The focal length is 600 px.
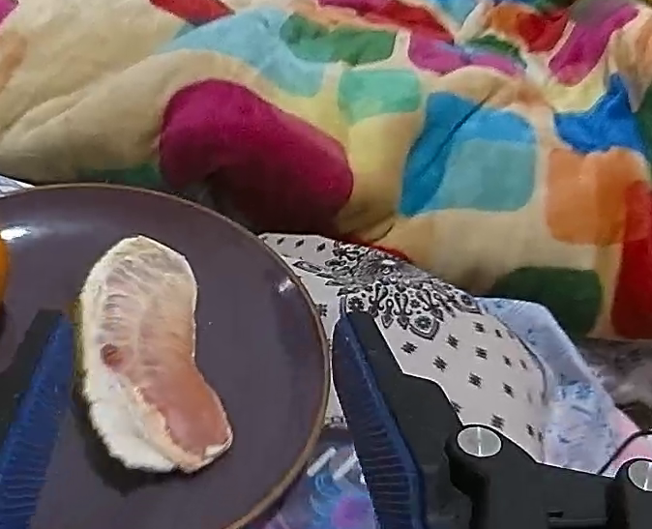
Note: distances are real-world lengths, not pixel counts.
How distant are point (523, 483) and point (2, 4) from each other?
610mm

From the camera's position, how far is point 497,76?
58.0cm

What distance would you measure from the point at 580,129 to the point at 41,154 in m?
0.531

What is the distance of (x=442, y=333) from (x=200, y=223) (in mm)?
126

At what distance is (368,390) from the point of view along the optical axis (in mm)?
103

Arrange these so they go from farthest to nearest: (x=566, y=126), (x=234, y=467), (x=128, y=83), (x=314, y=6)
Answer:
(x=314, y=6) > (x=566, y=126) > (x=128, y=83) > (x=234, y=467)

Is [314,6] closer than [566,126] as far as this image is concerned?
No

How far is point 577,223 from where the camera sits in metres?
0.476

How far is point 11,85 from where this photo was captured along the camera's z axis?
45.1 cm

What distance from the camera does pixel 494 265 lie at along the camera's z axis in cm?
47.2

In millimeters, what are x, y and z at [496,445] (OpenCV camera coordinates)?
(26, 27, 85)

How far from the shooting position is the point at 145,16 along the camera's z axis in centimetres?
51.6

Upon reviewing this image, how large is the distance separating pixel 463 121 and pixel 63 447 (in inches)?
17.81

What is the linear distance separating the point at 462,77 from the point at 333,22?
0.211m

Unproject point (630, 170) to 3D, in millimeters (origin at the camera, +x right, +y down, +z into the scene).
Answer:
(292, -76, 510)

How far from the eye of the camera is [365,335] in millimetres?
115

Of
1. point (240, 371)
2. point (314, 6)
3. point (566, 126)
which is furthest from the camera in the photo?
point (314, 6)

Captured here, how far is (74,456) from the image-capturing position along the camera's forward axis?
0.192 metres

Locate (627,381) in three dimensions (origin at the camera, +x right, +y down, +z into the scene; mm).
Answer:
(293, 118, 517)

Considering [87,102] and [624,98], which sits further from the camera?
[624,98]

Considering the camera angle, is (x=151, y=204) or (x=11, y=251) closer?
(x=11, y=251)

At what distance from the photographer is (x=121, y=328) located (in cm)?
21.3

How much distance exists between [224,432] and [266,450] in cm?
1.6
